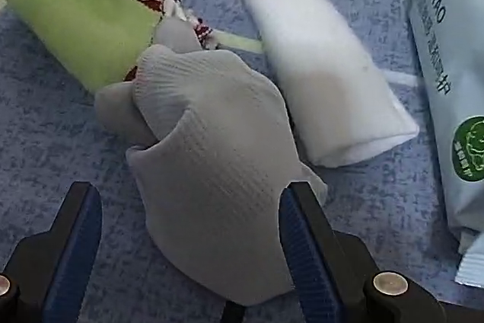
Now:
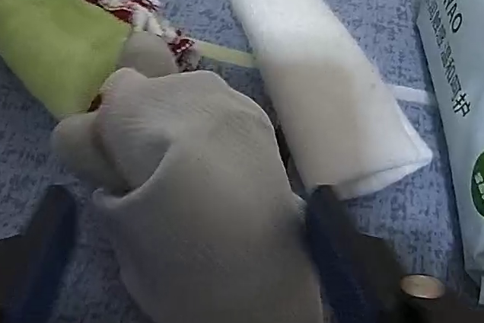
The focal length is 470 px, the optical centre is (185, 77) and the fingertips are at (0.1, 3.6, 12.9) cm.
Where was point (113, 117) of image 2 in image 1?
[146, 83]
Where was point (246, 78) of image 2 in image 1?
[257, 61]
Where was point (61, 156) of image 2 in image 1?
[100, 117]
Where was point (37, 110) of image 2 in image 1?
[73, 87]
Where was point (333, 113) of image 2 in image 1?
[331, 92]
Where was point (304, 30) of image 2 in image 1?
[306, 21]
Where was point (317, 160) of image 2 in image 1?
[318, 130]
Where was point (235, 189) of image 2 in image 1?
[248, 148]
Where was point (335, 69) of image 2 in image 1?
[333, 54]
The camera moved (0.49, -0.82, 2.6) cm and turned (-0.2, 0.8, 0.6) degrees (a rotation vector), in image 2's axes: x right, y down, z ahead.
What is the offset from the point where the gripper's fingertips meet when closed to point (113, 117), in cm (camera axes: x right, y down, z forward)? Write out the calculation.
In image 1: (146, 83)
Lens distortion: small
With the camera's turn undone = (146, 83) rotated by (0.2, -0.8, -0.6) degrees = (139, 82)
Parallax in y = 82 − 117 = -35 px
Pixels from centre = 82 − 77 = 5 px
Depth = (focal length × move down − pixels from centre × move ahead) / parallax = (470 × (-0.82) − 5 × 2.6) / (-35) = (-385.4 − 13) / (-35) = -398.4 / (-35) = 11.4 cm
Right of the camera = (x − centre x) × depth / focal length = (113 − 185) × 11.4 / 470 = -1.7 cm
Down from the camera = (y − centre y) × depth / focal length = (117 − 77) × 11.4 / 470 = 1.0 cm
From the fingertips = (right, down, depth) − fingertips = (-1.7, 1.0, 11.4) − (0.1, 3.6, 12.9) = (-1.8, -2.6, -1.5) cm
Is that point where the fingertips would close? no
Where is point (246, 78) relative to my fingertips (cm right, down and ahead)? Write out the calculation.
In image 1: (257, 61)
Lens distortion: small
With the camera's turn undone = (257, 61) rotated by (0.2, -0.8, -0.6) degrees = (250, 59)
Parallax in y = 59 − 78 = -19 px
Pixels from centre = 59 − 77 = -18 px
Depth = (focal length × move down − pixels from centre × move ahead) / parallax = (470 × (-0.82) − (-18) × 2.6) / (-19) = (-385.4 − (-46.8)) / (-19) = -338.6 / (-19) = 17.8 cm
Right of the camera = (x − centre x) × depth / focal length = (246 − 185) × 17.8 / 470 = 2.3 cm
Down from the camera = (y − centre y) × depth / focal length = (78 − 77) × 17.8 / 470 = 0.0 cm
From the fingertips = (right, down, depth) − fingertips = (2.3, 0.0, 17.8) − (0.1, 3.6, 12.9) = (2.2, -3.6, 4.9) cm
Is that point where the fingertips would close? no
